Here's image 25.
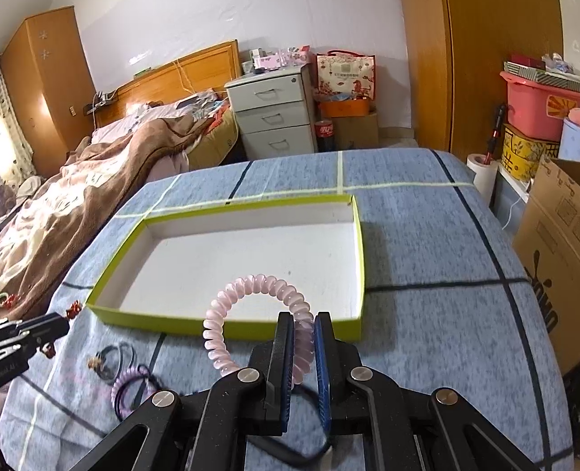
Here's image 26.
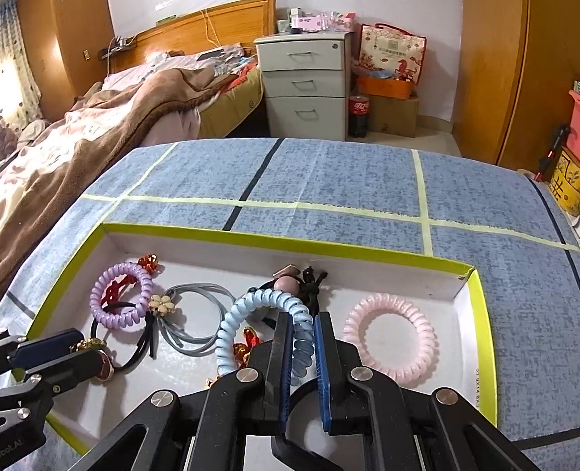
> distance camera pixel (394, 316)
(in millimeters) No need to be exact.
about 145 millimeters
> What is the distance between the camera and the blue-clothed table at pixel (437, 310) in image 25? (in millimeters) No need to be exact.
about 188 millimeters
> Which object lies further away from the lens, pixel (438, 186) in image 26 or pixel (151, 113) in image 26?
pixel (151, 113) in image 26
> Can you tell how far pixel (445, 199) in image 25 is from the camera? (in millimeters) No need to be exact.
about 291 millimeters
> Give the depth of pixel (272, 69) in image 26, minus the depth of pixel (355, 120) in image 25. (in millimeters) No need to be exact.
-408 millimeters
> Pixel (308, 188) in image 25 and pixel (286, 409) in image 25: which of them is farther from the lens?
pixel (308, 188) in image 25
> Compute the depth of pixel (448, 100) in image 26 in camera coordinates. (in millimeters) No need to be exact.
about 1296 millimeters
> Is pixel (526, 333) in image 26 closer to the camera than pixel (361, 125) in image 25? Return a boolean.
true
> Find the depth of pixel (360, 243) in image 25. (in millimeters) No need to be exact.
about 222 millimeters
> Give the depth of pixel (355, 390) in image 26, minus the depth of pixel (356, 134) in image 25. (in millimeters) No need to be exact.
-1472 millimeters
